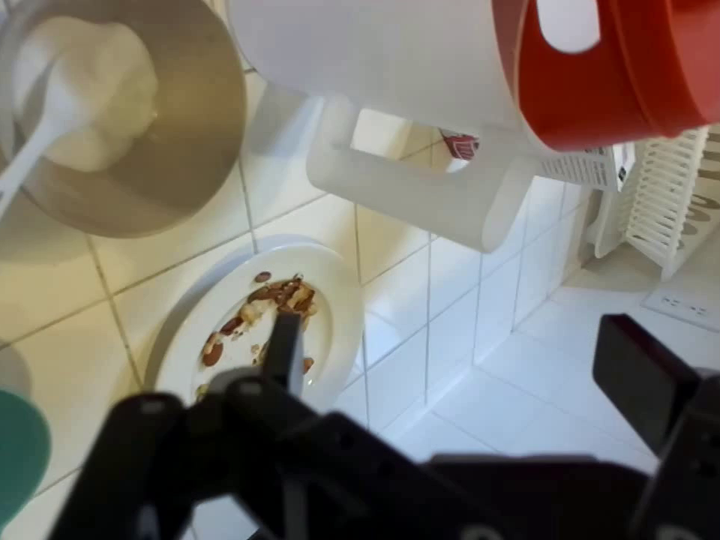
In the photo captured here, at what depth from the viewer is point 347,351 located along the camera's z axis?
0.516m

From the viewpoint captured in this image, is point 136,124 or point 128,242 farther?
point 128,242

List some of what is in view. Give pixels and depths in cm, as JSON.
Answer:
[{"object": "white plate", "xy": [339, 301], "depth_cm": 48.2}, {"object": "tan bowl", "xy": [194, 106], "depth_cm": 30.1}]

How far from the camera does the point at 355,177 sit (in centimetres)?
29.3

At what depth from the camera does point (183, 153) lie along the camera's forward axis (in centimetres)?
30.1

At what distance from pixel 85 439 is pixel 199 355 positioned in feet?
0.289

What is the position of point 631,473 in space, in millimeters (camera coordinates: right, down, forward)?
(47, 35, 96)

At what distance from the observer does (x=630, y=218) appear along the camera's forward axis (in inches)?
36.90

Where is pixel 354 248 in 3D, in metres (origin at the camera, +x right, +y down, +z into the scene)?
(-0.005, -0.019, 0.499)

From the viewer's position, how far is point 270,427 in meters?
0.101

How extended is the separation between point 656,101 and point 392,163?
121 millimetres

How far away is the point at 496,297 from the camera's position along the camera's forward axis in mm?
759

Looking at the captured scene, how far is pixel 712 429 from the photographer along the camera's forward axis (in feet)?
0.316

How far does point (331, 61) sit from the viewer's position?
29.5cm

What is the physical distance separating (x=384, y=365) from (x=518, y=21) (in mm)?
441

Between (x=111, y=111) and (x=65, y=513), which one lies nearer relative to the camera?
(x=65, y=513)

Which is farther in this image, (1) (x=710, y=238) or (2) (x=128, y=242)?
(1) (x=710, y=238)

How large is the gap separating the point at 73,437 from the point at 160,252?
131 mm
